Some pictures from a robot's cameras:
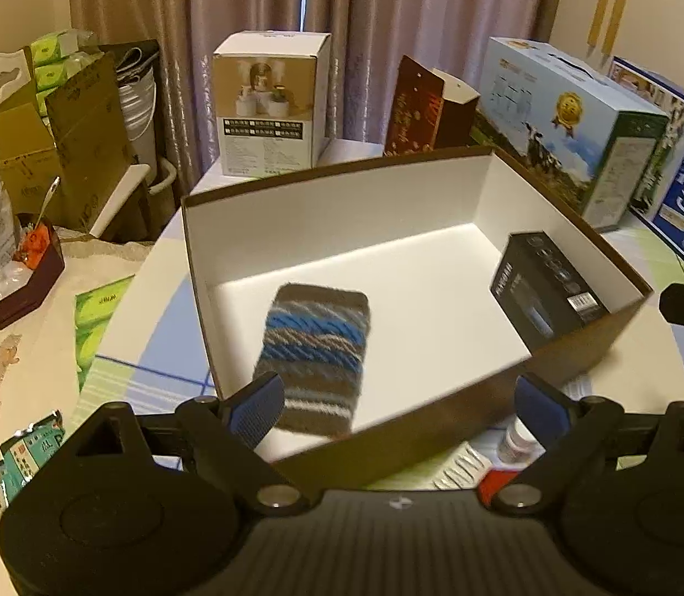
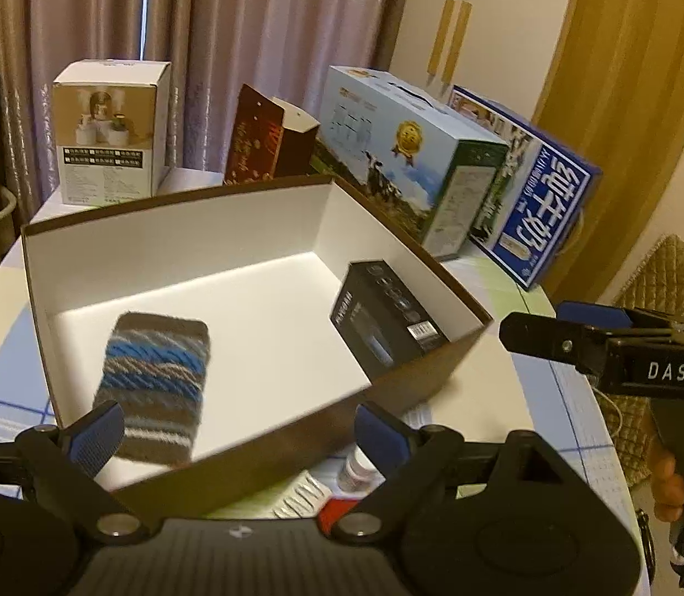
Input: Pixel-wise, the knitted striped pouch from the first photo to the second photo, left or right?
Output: left
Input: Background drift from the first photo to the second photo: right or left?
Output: left
